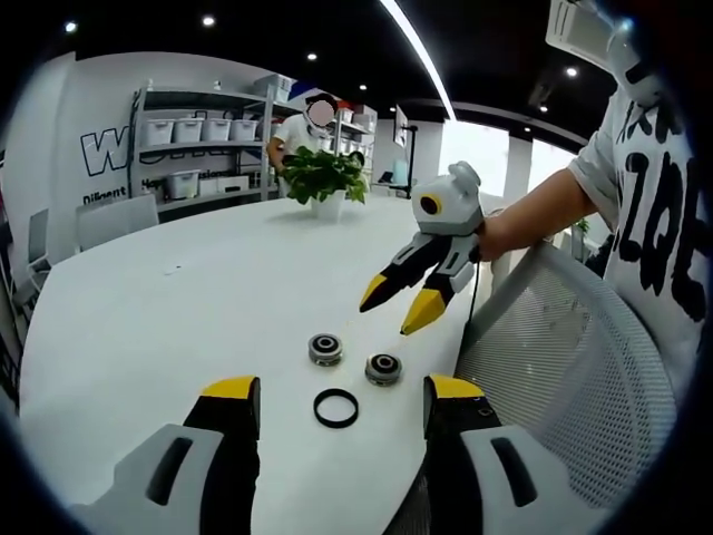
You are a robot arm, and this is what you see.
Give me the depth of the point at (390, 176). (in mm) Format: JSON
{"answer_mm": 2156}
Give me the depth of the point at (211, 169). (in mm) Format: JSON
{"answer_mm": 2328}
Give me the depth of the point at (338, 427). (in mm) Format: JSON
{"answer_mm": 192}
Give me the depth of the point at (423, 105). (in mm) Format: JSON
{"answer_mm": 4210}
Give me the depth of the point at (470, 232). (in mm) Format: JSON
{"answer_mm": 242}
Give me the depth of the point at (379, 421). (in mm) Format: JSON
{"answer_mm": 202}
